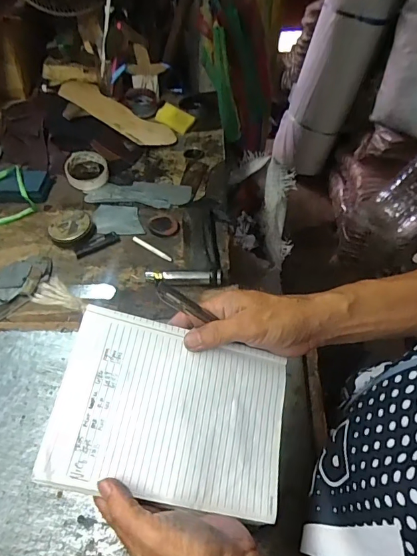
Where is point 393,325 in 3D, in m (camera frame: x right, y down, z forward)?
(0.169, 0.044, 0.378)

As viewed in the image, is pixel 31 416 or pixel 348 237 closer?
pixel 31 416

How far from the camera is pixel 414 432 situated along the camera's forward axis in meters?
0.300

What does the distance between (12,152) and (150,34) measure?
761mm

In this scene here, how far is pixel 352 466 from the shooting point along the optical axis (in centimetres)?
35.1

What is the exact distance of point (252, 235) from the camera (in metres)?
1.121

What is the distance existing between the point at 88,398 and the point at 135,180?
0.609 meters

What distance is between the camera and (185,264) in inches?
27.03

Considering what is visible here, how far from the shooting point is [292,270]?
5.795 feet

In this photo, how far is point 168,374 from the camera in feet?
1.198

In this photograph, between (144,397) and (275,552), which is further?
(275,552)

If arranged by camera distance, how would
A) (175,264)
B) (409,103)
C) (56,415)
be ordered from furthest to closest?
(409,103) → (175,264) → (56,415)

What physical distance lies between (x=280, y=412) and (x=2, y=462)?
1.109ft

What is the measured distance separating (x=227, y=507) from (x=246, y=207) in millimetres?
1003

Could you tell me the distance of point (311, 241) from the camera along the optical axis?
188.4 centimetres

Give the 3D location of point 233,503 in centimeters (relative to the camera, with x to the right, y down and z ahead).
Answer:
(2.0, 18.4, 33.4)

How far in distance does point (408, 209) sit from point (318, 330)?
1.430 m

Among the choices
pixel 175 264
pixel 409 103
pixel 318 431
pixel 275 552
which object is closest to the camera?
pixel 275 552

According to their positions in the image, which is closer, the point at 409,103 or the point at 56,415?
the point at 56,415

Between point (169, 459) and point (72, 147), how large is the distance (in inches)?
30.21

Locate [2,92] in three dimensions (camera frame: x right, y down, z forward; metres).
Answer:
(-0.520, -0.469, 1.040)

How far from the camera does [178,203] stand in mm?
817

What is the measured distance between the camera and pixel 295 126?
6.757 feet
